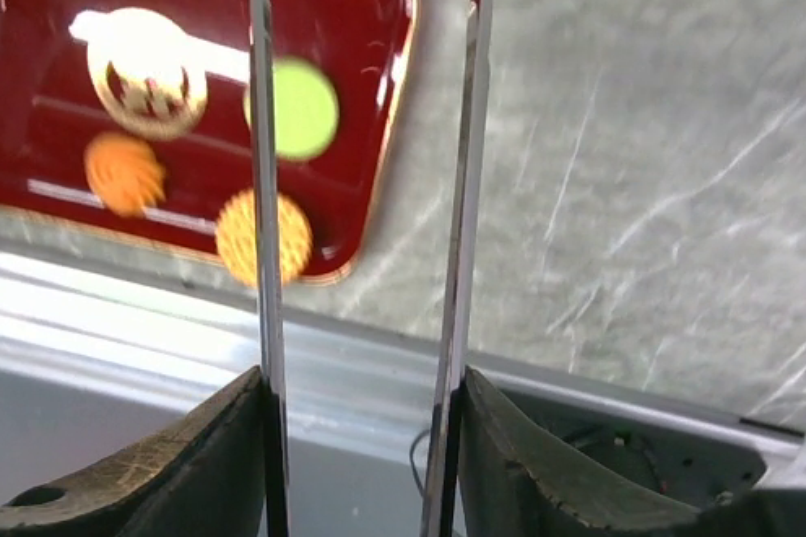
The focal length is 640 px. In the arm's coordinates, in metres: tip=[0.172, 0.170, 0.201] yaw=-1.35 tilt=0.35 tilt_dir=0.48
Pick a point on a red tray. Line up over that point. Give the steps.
Red tray: pixel (0, 111)
Spot straight below the gripper: (415, 138)
Error right in the image ≈ -0.210 m
Error up in the image ≈ 0.011 m
Image right, in the arm's axes = (cos(yaw), sin(yaw)) = (cos(-1.35), sin(-1.35)) = (0.219, -0.976)
Image up, in the arm's axes = (-sin(yaw), cos(yaw)) = (0.976, 0.219)
Move = error right × image right + error up × image up = -0.210 × (0.219, -0.976) + 0.011 × (0.976, 0.219) = (-0.035, 0.207) m
Goal = tip + move = (0.172, 0.170) + (-0.035, 0.207) = (0.137, 0.377) m
Distance to move = √((-0.035)² + 0.207²) = 0.210 m
Lined up already (within 0.02 m)? 0.210 ≥ 0.02, so no
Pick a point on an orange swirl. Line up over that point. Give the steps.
Orange swirl: pixel (122, 168)
Spot straight below the gripper: (415, 138)
Error right in the image ≈ -0.145 m
Error up in the image ≈ -0.013 m
Image right, in the arm's axes = (cos(yaw), sin(yaw)) = (cos(-1.35), sin(-1.35)) = (0.219, -0.976)
Image up, in the arm's axes = (-sin(yaw), cos(yaw)) = (0.976, 0.219)
Move = error right × image right + error up × image up = -0.145 × (0.219, -0.976) + (-0.013) × (0.976, 0.219) = (-0.044, 0.139) m
Goal = tip + move = (0.172, 0.170) + (-0.044, 0.139) = (0.128, 0.309) m
Distance to move = √((-0.044)² + 0.139²) = 0.146 m
Lined up already (within 0.02 m)? 0.146 ≥ 0.02, so no
